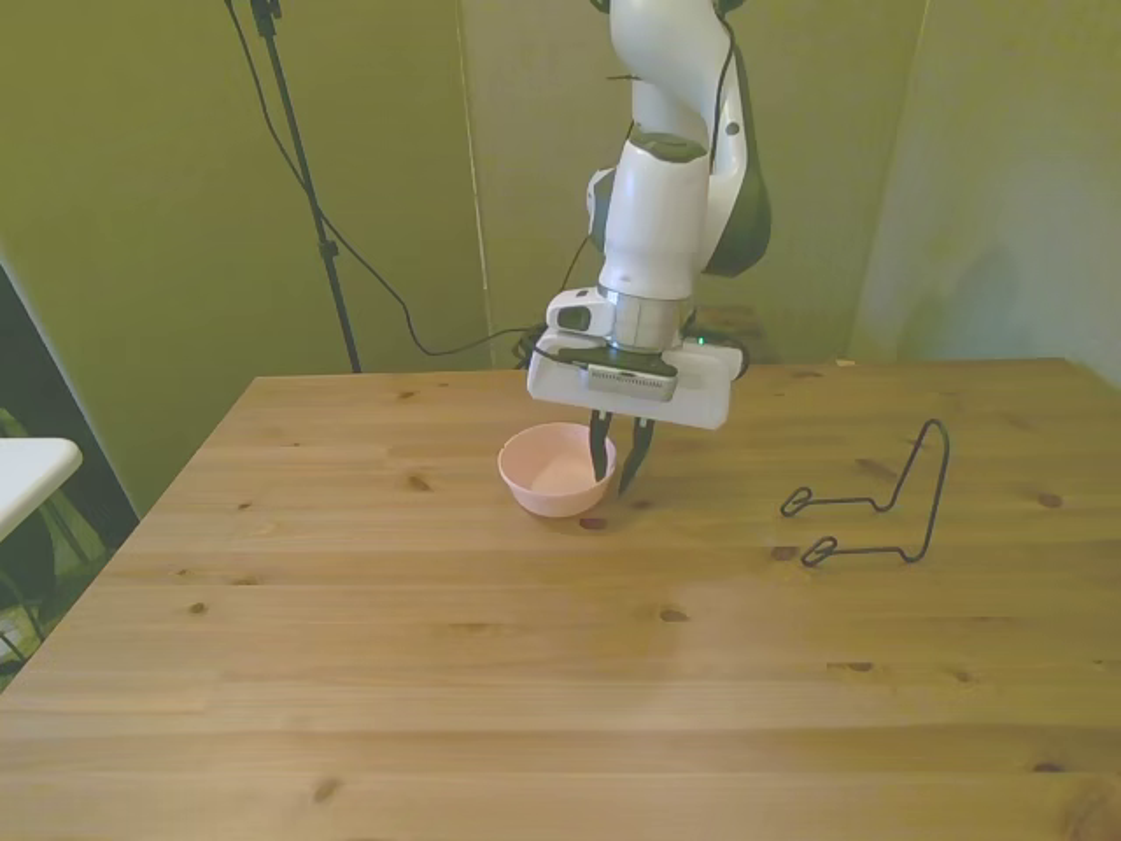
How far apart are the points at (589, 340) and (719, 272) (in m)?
0.16
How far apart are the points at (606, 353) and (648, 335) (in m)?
0.05
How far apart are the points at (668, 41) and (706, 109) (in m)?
0.08
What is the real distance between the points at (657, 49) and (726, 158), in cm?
13.5
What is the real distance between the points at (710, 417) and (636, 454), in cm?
8.5
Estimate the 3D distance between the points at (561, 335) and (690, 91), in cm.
31.6
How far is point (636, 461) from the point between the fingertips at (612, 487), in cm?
4.7
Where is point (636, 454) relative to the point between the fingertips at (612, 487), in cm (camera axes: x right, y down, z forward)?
2.2, -3.7, -3.2
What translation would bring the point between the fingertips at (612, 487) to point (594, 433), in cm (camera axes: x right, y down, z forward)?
-2.0, -5.8, -3.3
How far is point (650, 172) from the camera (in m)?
0.57
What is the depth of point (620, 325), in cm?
62.1
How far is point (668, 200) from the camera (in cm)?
57.2
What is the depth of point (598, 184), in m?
0.66
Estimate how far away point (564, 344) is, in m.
0.66
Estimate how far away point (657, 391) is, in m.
0.66
